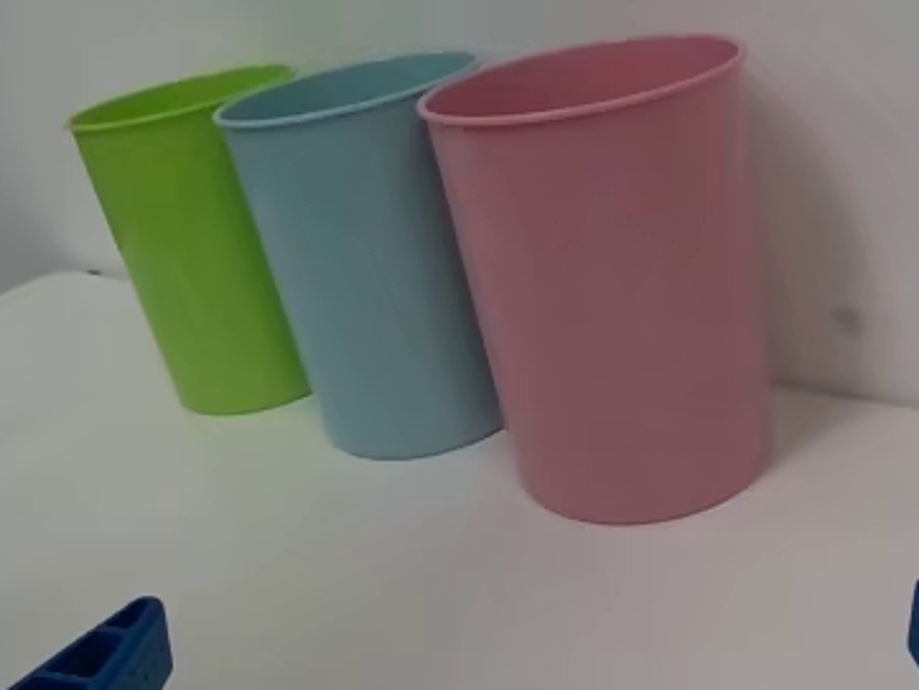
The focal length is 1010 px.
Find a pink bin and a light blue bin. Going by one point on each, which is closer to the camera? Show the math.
Pink bin: pixel (609, 238), depth ≈ 45.8 cm
Light blue bin: pixel (347, 199), depth ≈ 55.4 cm
Comparison: 45.8 < 55.4
Closer to the camera: pink bin
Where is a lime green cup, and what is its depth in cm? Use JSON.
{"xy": [176, 210], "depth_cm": 66.0}
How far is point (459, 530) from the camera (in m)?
0.552
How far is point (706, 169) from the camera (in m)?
0.459
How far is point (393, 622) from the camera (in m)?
0.491
